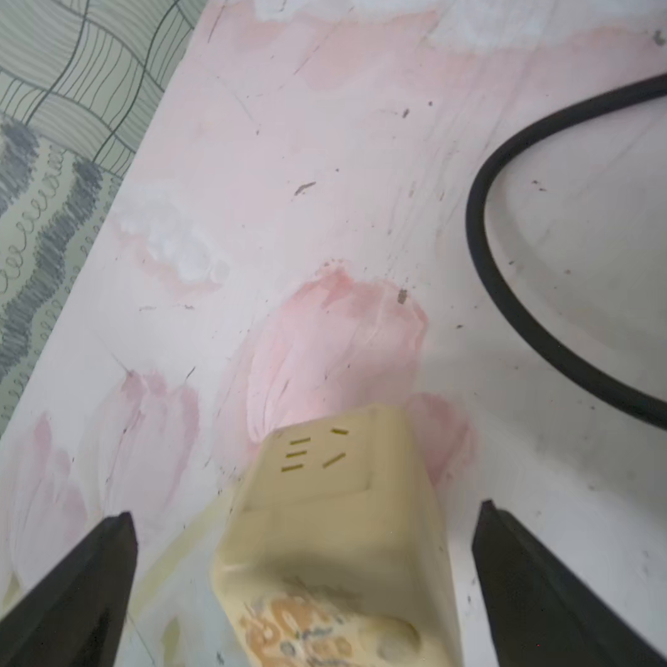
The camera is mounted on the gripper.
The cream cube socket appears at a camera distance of 10 cm.
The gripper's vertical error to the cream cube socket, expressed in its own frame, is 1 cm down.
